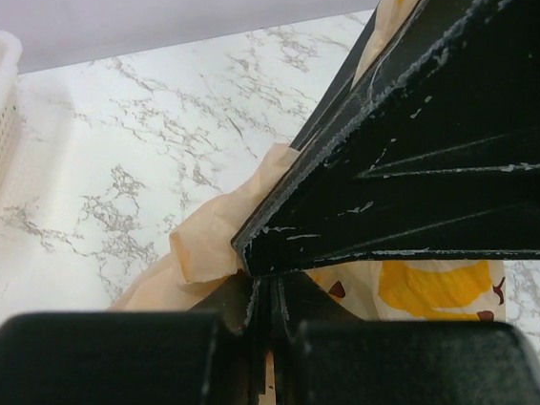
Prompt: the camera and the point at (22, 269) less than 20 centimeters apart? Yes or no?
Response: No

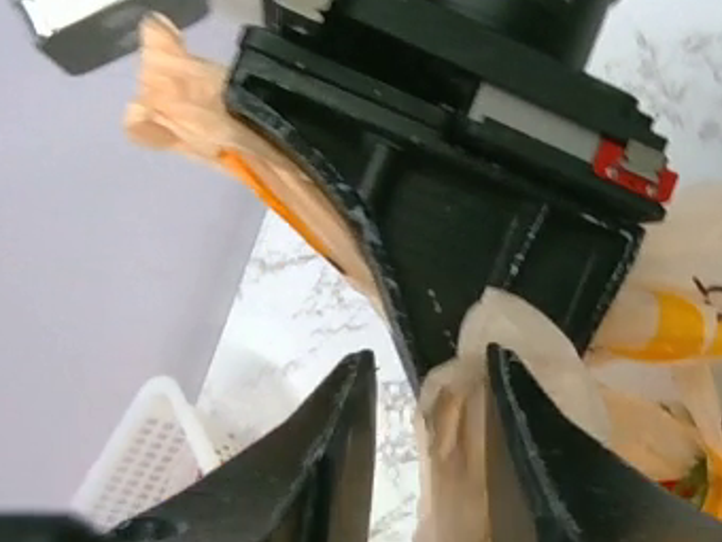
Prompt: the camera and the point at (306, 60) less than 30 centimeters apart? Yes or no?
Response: Yes

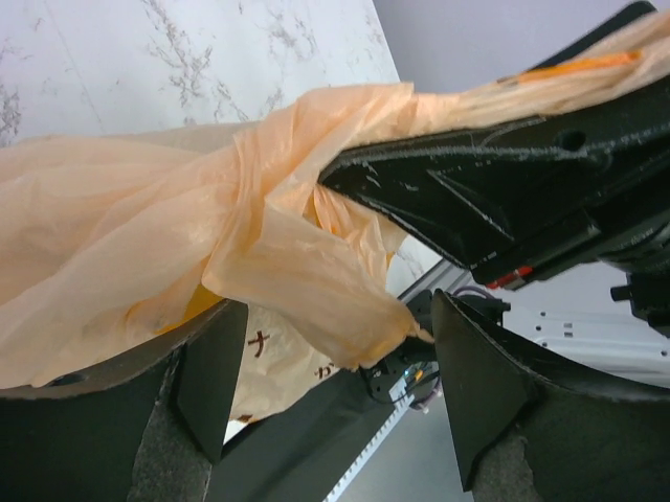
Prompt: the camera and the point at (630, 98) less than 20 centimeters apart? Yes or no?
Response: Yes

